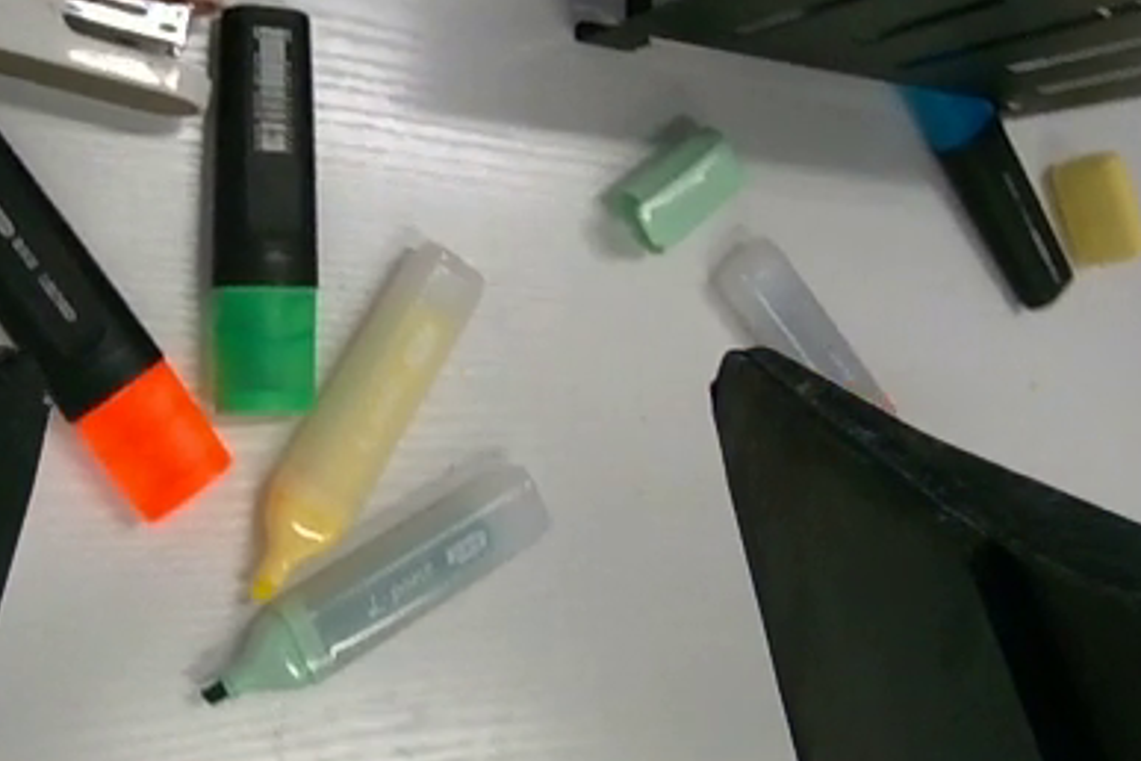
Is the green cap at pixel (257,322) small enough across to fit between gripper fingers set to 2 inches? yes
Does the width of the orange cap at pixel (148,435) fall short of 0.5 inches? no
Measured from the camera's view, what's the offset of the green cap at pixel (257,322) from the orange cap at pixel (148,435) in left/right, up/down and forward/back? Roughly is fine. right by 1 inch / up by 1 inch / forward by 0 inches
